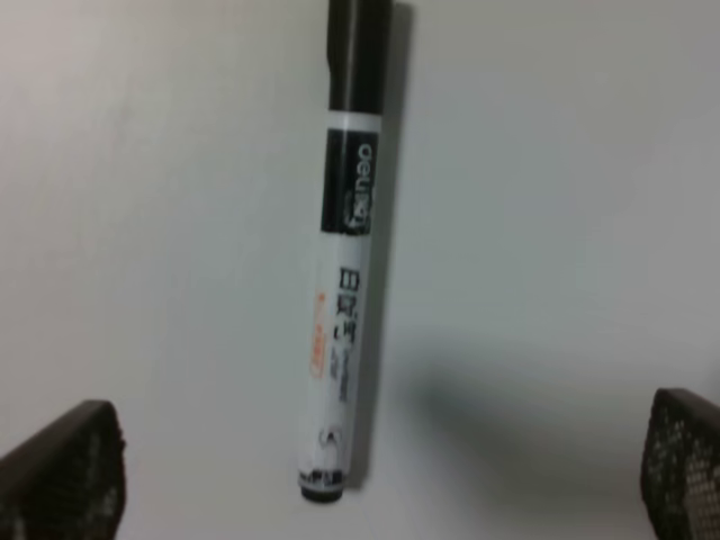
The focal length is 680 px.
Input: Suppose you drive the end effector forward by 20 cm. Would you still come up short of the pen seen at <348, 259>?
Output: No.
